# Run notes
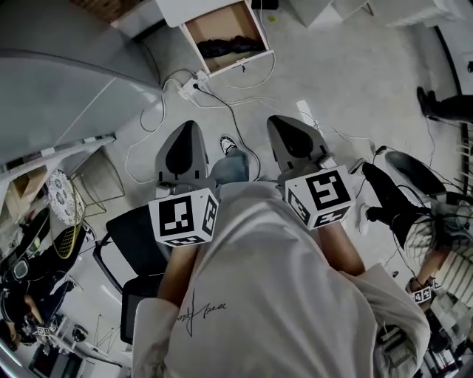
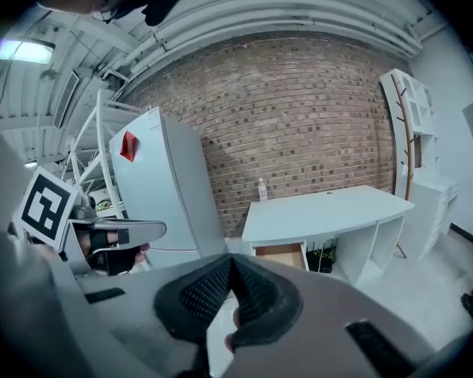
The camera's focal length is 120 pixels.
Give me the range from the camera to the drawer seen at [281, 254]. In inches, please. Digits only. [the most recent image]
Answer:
27.0
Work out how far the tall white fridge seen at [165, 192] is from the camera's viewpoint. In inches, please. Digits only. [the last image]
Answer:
23.0
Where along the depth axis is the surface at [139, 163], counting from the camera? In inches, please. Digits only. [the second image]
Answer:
22.3
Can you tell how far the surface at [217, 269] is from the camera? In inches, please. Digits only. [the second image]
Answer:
3.3
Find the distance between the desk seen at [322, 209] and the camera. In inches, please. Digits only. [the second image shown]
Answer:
28.3
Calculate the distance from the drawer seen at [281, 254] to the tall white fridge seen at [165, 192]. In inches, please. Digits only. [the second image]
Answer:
30.5
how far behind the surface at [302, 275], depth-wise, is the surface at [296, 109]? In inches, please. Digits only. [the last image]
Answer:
33.1
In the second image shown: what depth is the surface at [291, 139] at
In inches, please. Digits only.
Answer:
38.2
